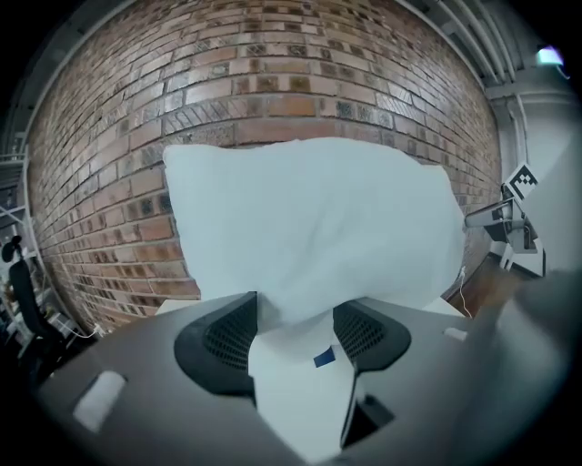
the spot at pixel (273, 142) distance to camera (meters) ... 0.264
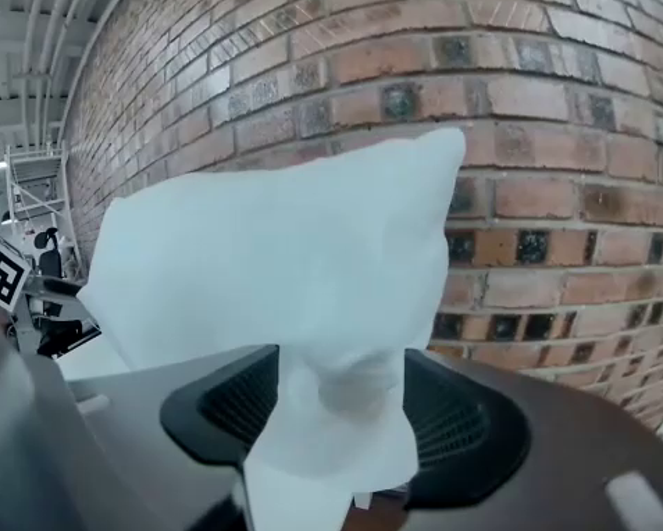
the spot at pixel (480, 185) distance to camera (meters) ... 0.201
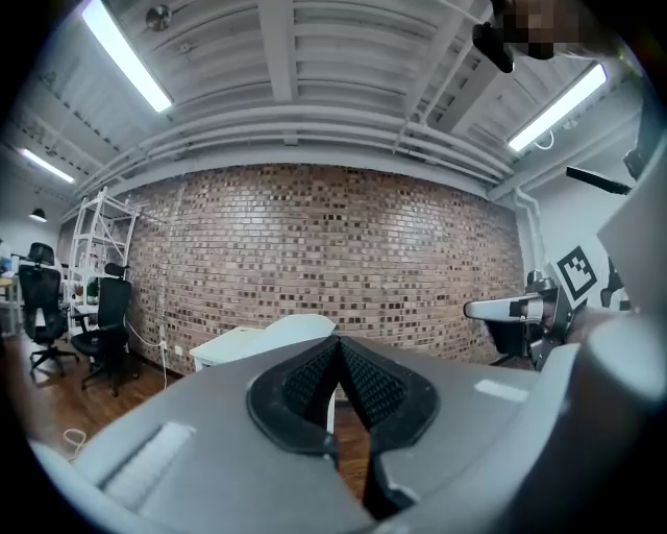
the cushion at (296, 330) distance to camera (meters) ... 0.783
